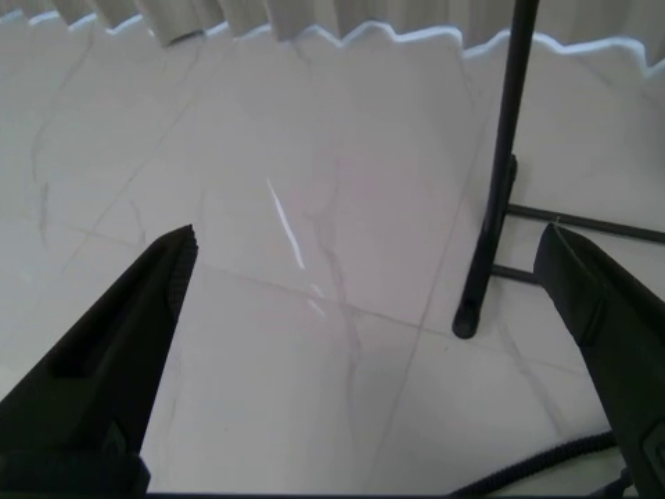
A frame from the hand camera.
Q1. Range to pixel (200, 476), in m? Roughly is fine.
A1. Roughly 0.71 m.

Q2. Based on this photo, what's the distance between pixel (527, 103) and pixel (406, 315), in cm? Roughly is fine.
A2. ~57 cm

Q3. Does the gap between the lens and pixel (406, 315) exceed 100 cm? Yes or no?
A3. no

